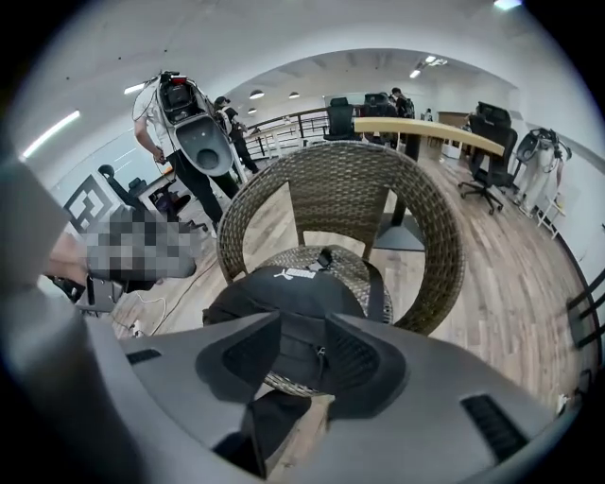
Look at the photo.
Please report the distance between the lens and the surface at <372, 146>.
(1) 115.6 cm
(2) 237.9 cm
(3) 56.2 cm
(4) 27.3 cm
4
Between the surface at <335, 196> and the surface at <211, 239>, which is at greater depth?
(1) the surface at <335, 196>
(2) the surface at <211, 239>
2
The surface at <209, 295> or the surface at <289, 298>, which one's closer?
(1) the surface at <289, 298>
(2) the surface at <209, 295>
1
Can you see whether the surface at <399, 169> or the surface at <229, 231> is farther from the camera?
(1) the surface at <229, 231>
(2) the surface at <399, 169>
1
